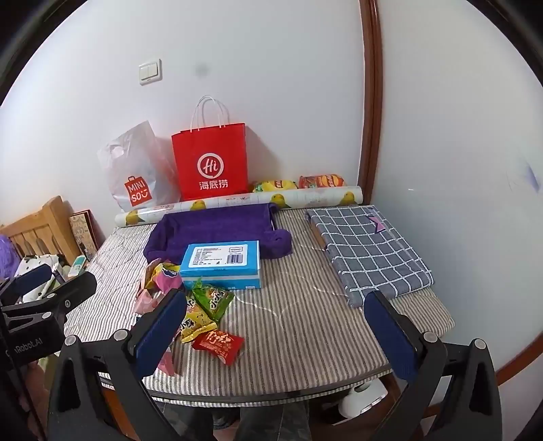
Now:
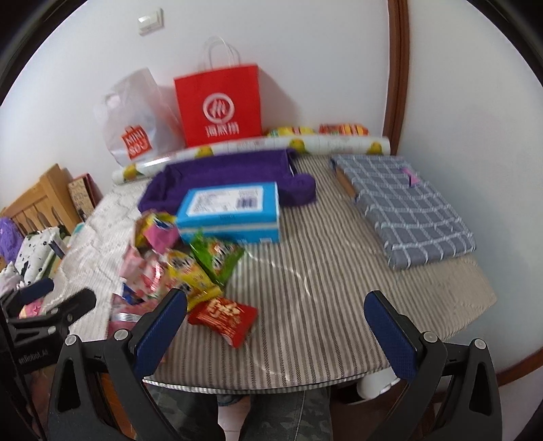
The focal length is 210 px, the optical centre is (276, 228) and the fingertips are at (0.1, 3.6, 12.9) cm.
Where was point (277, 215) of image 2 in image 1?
[258, 268]
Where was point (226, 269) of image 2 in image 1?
[220, 309]
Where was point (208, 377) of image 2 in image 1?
[208, 387]
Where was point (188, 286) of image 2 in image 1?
[192, 321]
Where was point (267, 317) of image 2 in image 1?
[251, 344]
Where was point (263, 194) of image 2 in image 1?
[248, 251]
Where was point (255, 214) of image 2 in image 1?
[241, 268]
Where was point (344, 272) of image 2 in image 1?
[310, 310]
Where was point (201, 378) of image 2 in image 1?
[203, 388]
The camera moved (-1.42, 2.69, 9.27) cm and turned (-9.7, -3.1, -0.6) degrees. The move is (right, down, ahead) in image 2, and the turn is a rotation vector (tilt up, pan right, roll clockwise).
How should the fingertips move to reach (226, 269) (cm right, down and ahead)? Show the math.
In image 1: (220, 309)
Lens distortion: small
Corrected for the turn = (220, 309) rotated by (9.7, 3.1, 0.6) degrees = (234, 269)
Shift in x = 234 - 226 = 8 px, too small to triangulate
Depth: about 27.6 cm
Right of the camera: about -6.9 cm
Down from the camera: about 5.5 cm
From the fingertips = (right, down, depth) - fingertips = (-6.9, 5.5, 27.6) - (0.1, 3.6, 12.9) = (-7.0, 1.9, 14.7) cm
Between the fingers? no
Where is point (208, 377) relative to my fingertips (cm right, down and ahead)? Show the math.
In image 1: (208, 387)
Lens distortion: too large to triangulate
Depth: about 17.5 cm
Right of the camera: about -7.3 cm
Down from the camera: about 16.0 cm
From the fingertips = (right, down, depth) - fingertips = (-7.3, 16.0, 17.5) - (0.1, 3.6, 12.9) = (-7.4, 12.4, 4.6) cm
Between the fingers? no
